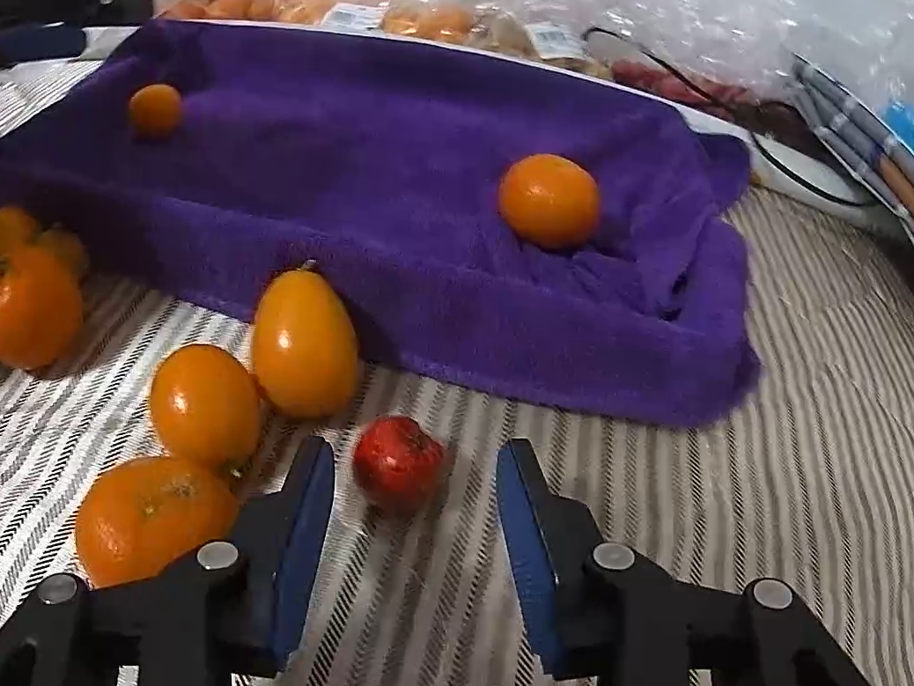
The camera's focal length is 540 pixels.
Picture-wise, does getting the small red fruit @ x=401, y=466 to the towel @ x=405, y=140 require moving it down or up? Return JSON.
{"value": "up"}
With an aperture of 4 cm, is the gripper wide enough for the small red fruit @ x=401, y=466? Return JSON.
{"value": true}
Seen from the camera, does the small red fruit @ x=401, y=466 have to move closer or farther to get over to the towel @ x=405, y=140? Return JSON.
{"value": "farther"}
